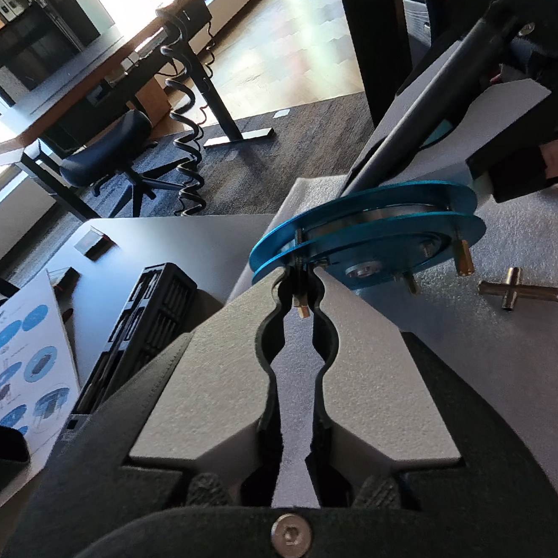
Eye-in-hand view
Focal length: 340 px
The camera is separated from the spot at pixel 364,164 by 19 cm.
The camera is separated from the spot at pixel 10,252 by 285 cm.
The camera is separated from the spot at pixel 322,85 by 223 cm.
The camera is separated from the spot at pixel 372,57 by 56 cm.
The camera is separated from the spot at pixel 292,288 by 13 cm.
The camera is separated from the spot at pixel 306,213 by 14 cm.
